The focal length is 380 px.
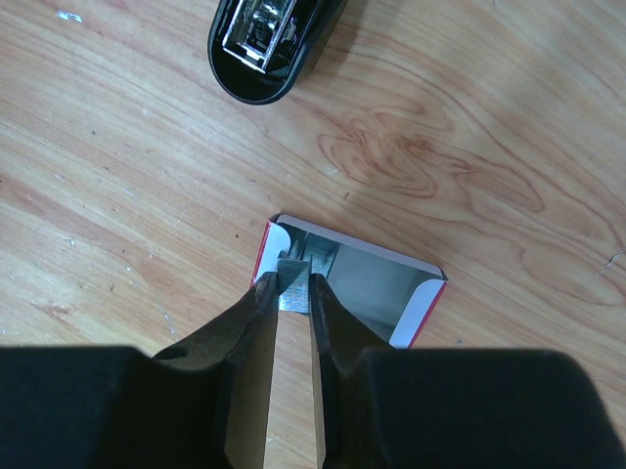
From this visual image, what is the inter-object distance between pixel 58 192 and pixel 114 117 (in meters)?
0.05

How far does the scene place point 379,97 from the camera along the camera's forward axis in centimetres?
12.7

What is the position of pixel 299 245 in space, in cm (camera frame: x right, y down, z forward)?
(-0.4, 0.5, 15.1)

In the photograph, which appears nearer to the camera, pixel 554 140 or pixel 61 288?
pixel 554 140

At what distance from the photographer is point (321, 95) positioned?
5.13 inches

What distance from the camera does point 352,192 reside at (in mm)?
144

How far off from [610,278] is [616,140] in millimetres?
53

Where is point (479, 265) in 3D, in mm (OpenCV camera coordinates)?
(66, 13, 148)

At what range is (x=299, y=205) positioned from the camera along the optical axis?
151 millimetres

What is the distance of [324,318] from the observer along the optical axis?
97 millimetres

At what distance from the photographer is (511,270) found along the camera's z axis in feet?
0.48

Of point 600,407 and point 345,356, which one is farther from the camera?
point 345,356

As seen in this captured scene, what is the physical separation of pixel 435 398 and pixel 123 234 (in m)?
0.17

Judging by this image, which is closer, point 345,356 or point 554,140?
point 345,356

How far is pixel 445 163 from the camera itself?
0.13 metres

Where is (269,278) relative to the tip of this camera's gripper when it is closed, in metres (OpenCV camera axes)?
(-0.008, -0.003, -0.013)

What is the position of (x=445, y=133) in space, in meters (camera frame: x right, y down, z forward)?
(0.046, -0.033, 0.128)

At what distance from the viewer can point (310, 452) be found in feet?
0.72

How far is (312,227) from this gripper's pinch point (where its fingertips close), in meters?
0.02

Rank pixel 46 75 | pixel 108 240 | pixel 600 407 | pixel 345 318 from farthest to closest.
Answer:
pixel 108 240, pixel 46 75, pixel 345 318, pixel 600 407

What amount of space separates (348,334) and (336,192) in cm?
7.0

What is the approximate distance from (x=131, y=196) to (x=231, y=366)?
12.5cm

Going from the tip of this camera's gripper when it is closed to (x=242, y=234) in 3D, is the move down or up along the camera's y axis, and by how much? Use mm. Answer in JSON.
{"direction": "up", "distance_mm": 18}

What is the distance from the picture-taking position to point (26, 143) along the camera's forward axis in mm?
161

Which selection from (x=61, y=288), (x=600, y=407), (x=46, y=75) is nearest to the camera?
(x=600, y=407)

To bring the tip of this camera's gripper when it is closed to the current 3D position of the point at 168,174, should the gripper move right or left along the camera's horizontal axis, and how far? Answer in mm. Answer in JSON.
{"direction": "left", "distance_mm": 51}

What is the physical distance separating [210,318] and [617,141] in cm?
17.6
